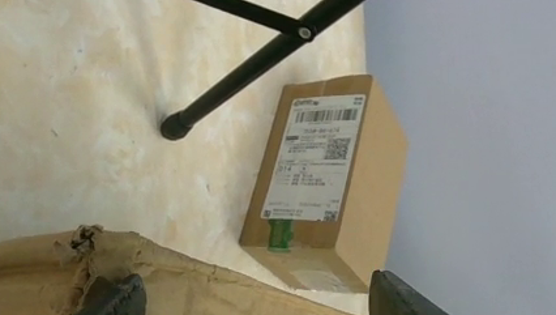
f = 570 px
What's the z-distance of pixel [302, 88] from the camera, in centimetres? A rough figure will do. 57 cm
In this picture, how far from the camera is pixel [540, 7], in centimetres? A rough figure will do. 72 cm
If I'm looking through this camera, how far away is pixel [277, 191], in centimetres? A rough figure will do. 52 cm
